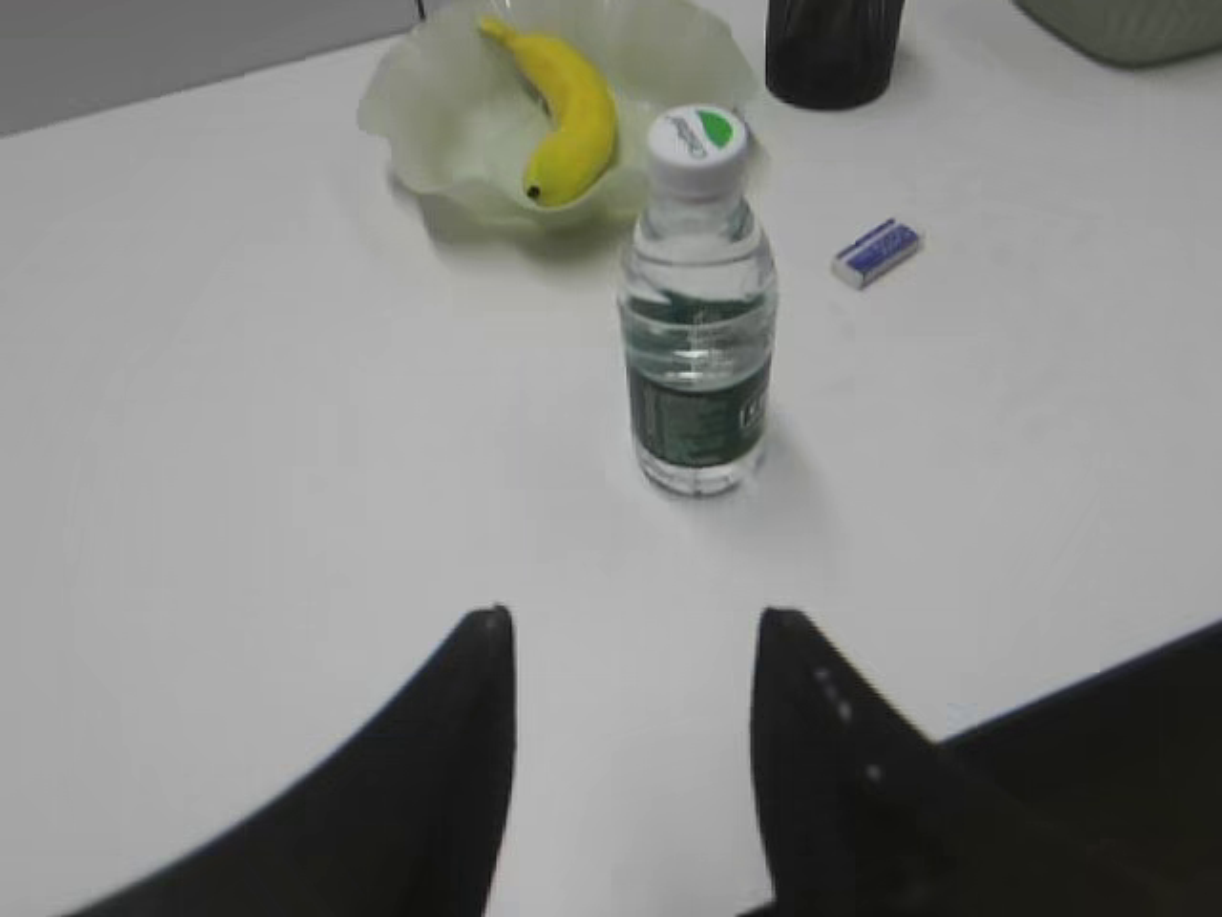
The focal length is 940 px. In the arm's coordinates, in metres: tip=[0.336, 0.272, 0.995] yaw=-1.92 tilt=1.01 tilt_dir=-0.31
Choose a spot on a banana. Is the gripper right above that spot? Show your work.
Banana: at (566, 163)
Where the gripper would land: below the picture
Offset right in the picture: about -0.040 m
Offset up in the picture: about 0.349 m
Picture right, in the arm's axes = (cos(yaw), sin(yaw)) = (cos(-1.92), sin(-1.92)) = (-0.342, -0.940)
Picture up, in the arm's axes = (-sin(yaw), cos(yaw)) = (0.940, -0.342)
Move = offset right * picture right + offset up * picture up = -0.040 * (-0.342, -0.940) + 0.349 * (0.940, -0.342) = (0.342, -0.082) m
Target = tip + move = (0.336, 0.272) + (0.342, -0.082) = (0.678, 0.190) m
Distance to move = sqrt(0.342^2 + (-0.082)^2) = 0.352 m
Lined up (within 0.02 m)? 0.352 >= 0.02, so no
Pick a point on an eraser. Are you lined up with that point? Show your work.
Eraser: at (888, 243)
Where the gripper would land: below the picture
Offset right in the picture: about 0.123 m
Offset up in the picture: about 0.318 m
Picture right, in the arm's axes = (cos(yaw), sin(yaw)) = (cos(-1.92), sin(-1.92)) = (-0.342, -0.940)
Picture up, in the arm's axes = (-sin(yaw), cos(yaw)) = (0.940, -0.342)
Move = offset right * picture right + offset up * picture up = 0.123 * (-0.342, -0.940) + 0.318 * (0.940, -0.342) = (0.257, -0.224) m
Target = tip + move = (0.336, 0.272) + (0.257, -0.224) = (0.593, 0.048) m
Distance to move = sqrt(0.257^2 + (-0.224)^2) = 0.341 m
Lined up (within 0.02 m)? 0.341 >= 0.02, so no
